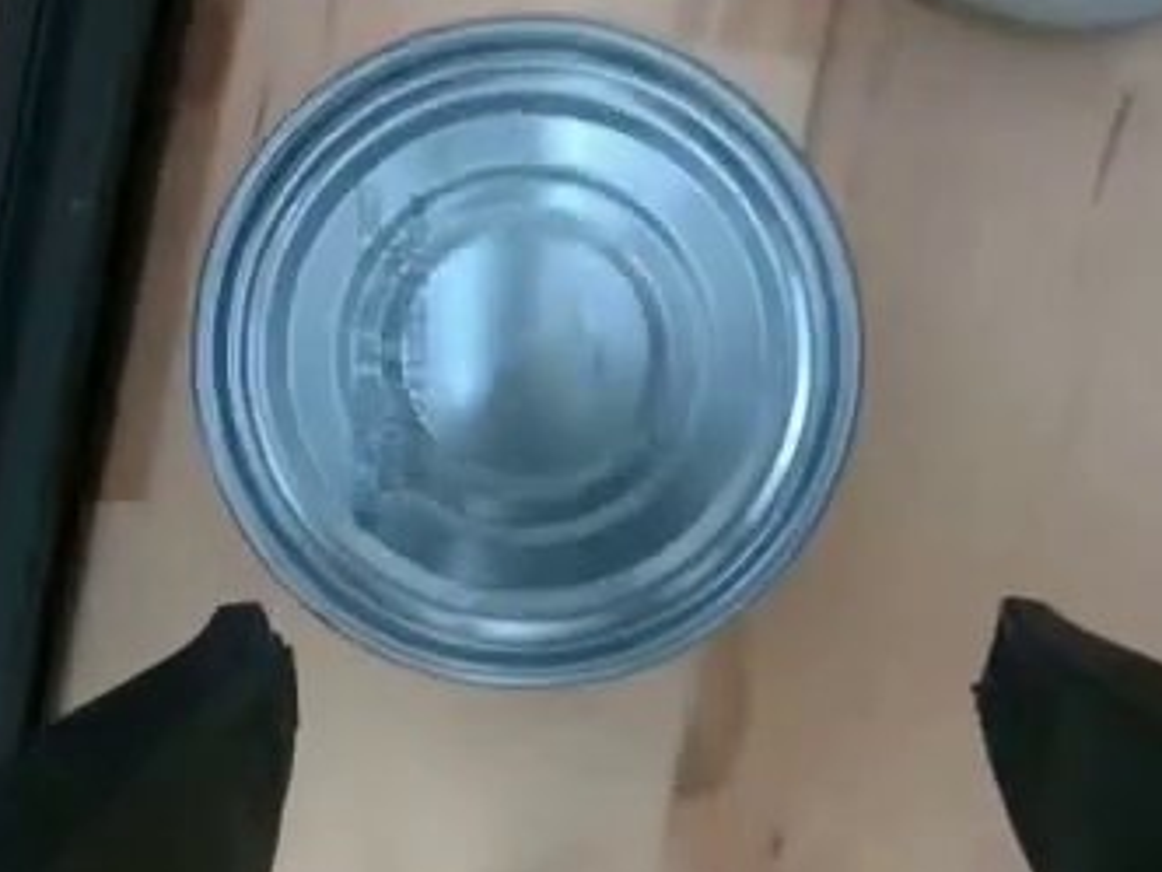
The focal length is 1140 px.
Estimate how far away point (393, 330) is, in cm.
14.2
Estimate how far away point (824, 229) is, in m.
0.142
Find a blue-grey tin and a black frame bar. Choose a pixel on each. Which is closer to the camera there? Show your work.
Blue-grey tin: at (526, 348), depth ~ 14.2 cm
Black frame bar: at (71, 285), depth ~ 16.4 cm
Compare the depths: 14.2 < 16.4
Closer: blue-grey tin
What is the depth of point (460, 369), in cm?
14.2
